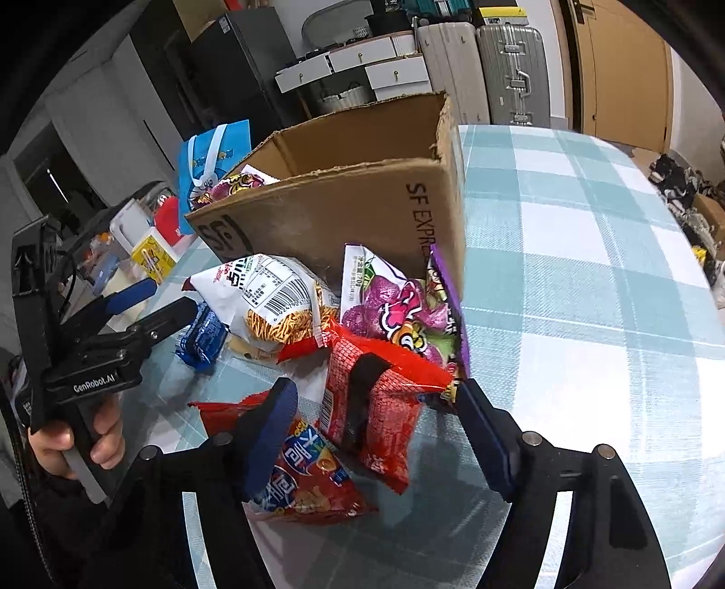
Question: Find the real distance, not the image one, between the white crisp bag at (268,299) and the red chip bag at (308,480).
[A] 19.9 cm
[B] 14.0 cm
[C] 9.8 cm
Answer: [C] 9.8 cm

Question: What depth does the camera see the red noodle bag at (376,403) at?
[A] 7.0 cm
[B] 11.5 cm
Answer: [B] 11.5 cm

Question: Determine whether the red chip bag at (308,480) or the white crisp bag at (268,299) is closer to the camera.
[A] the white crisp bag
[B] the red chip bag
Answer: [B] the red chip bag

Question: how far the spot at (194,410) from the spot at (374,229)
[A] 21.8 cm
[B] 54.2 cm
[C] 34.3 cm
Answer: [A] 21.8 cm

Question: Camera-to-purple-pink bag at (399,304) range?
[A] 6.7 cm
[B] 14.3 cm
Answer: [B] 14.3 cm

